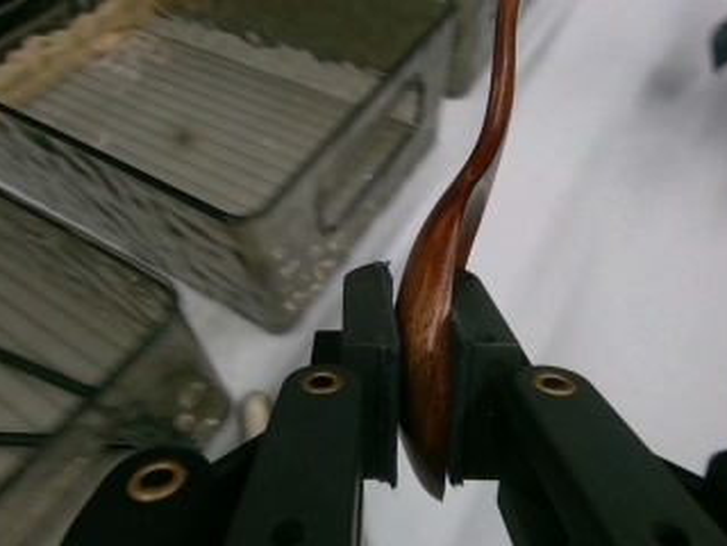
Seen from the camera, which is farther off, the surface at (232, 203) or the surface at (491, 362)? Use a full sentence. Comparing the surface at (491, 362) and the surface at (232, 203), the more distant object is the surface at (232, 203).
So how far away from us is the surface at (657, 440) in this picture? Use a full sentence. Seen from the camera, the surface at (657, 440) lies at a depth of 0.184 meters.
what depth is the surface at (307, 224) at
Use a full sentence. The distance between the lens and the surface at (307, 224) is 0.181 meters.
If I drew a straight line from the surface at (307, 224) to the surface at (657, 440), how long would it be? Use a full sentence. The segment joining the surface at (307, 224) and the surface at (657, 440) has a length of 0.154 meters.
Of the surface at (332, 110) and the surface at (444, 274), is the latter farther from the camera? no
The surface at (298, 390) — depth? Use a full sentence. The z-distance from the camera to the surface at (298, 390) is 0.069 meters.
